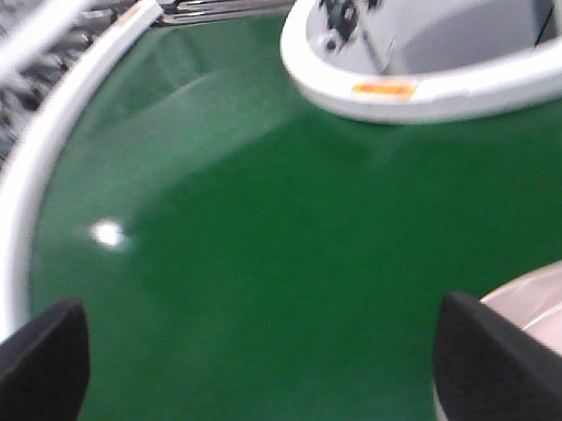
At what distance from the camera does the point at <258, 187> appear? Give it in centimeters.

About 67 cm.

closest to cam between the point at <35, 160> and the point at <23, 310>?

The point at <23, 310>.

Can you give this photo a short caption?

Gripper over a green surface with white curved edges

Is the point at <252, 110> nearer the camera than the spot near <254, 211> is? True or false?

False.

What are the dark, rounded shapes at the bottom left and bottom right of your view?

They look like the tips of my own gripper's fingers.

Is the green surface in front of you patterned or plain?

The green surface is plain, with a bright spot of reflected light on it.

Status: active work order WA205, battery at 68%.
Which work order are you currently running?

I'm currently running work order WA205.

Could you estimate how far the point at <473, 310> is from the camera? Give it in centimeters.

About 11 cm.

